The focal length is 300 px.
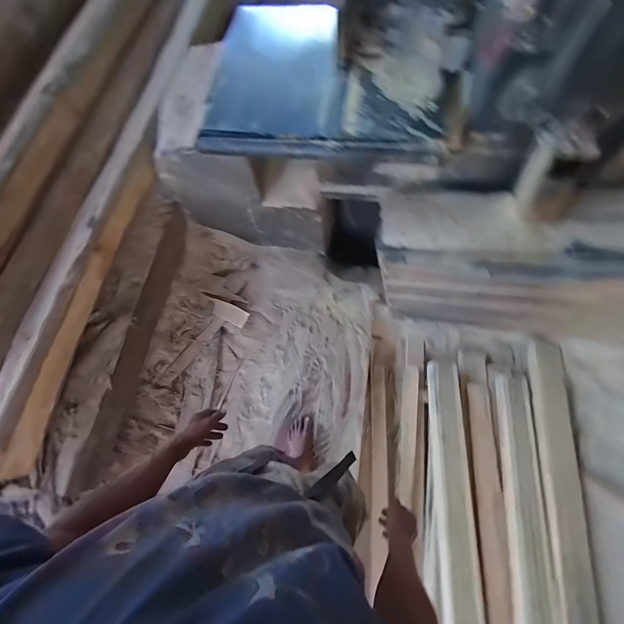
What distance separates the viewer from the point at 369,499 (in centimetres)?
125.3

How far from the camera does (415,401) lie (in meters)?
1.454

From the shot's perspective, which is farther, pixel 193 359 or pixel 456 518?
pixel 193 359

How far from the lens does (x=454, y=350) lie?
1.554 metres

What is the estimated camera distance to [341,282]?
1555 millimetres

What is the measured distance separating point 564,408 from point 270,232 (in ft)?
5.279

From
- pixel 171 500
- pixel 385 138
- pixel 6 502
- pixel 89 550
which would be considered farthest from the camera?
pixel 6 502

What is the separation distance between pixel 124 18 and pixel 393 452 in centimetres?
218.5

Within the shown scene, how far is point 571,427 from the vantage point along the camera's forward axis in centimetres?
132.3

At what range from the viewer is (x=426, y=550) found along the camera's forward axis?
47.87 inches

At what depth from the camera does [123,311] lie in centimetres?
125.0

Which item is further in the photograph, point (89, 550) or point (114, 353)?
point (114, 353)

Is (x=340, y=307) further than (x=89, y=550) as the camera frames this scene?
Yes

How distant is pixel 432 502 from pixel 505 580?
323 millimetres

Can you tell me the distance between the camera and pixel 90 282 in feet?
3.603

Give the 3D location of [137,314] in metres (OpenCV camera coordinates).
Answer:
(-0.738, 0.010, 1.261)

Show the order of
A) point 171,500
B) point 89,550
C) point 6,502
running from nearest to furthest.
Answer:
point 89,550
point 171,500
point 6,502

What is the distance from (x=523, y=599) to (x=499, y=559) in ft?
0.383

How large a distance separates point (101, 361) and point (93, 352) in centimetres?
4.8

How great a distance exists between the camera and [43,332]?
1000 millimetres

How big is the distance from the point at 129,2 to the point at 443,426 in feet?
7.295

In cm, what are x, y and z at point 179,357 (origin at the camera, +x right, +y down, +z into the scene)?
(-65.1, 22.4, 146.5)

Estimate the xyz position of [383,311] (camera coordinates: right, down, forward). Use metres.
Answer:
(0.390, -0.001, 1.637)
